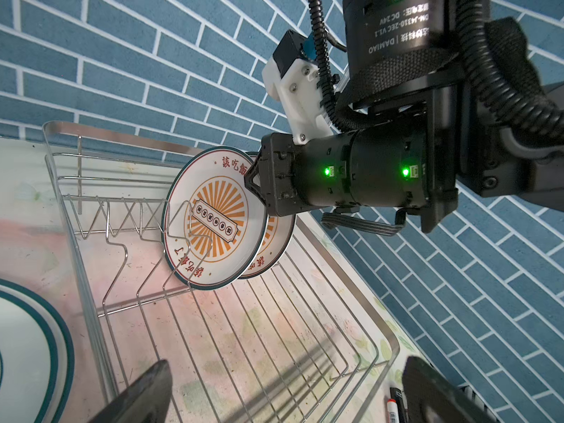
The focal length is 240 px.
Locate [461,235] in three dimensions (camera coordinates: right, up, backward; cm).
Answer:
(42.2, -5.5, -54.3)

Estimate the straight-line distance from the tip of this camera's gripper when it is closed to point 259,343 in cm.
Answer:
27.3

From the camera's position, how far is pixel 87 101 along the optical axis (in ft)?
1.382

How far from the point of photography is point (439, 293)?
57.0 centimetres

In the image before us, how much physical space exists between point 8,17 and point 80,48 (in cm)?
6.7

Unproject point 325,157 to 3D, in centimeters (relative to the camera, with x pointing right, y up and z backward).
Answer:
(3.4, 3.8, -18.7)

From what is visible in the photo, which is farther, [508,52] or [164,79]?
[164,79]

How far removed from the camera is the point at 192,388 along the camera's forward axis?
0.821 ft

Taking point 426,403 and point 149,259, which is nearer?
point 426,403

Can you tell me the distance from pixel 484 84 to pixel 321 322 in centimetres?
39.8

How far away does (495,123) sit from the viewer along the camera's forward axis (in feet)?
0.384

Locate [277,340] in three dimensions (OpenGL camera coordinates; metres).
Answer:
(-0.007, -0.186, -0.351)

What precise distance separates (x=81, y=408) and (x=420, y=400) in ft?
0.904

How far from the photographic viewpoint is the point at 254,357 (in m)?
0.313

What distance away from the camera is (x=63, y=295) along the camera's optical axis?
10.08 inches

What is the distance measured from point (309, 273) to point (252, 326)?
0.202 m

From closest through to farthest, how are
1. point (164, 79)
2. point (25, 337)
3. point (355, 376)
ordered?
point (25, 337)
point (355, 376)
point (164, 79)

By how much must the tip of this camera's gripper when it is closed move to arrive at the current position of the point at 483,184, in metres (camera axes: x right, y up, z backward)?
(0.104, 0.071, -0.033)

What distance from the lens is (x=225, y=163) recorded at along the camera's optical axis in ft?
1.108

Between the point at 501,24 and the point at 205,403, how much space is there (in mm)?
355

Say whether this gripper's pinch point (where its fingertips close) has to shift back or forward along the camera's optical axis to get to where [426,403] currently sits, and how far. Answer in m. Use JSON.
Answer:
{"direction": "back", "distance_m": 0.018}

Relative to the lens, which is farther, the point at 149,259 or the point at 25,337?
the point at 149,259

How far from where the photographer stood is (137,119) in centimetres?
48.3

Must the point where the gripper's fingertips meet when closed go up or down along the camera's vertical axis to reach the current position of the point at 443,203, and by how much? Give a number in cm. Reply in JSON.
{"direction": "up", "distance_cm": 6.2}

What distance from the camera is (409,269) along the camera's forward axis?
61.6 cm

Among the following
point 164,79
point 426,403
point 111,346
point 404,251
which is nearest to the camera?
point 426,403

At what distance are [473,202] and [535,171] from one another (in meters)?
0.524
